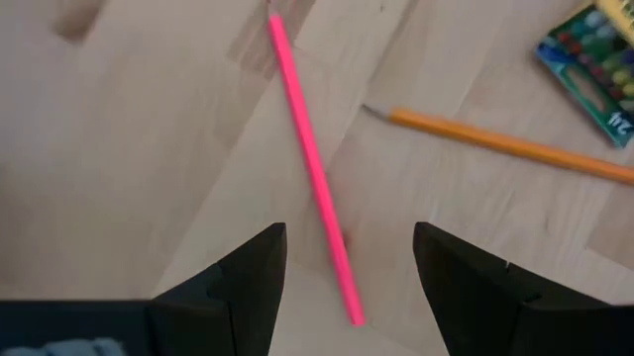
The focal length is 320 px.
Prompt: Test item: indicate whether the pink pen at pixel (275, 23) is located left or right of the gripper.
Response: left

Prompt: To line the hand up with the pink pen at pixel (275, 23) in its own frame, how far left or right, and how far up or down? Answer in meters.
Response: left by 0.033, up by 0.074

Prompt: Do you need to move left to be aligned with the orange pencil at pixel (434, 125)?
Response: no

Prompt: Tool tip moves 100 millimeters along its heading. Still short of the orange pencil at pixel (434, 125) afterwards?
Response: no

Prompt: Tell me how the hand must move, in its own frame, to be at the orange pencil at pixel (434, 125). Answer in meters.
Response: right by 0.049, up by 0.024, forward by 0.069

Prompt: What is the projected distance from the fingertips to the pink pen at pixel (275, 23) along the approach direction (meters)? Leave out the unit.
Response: 0.087

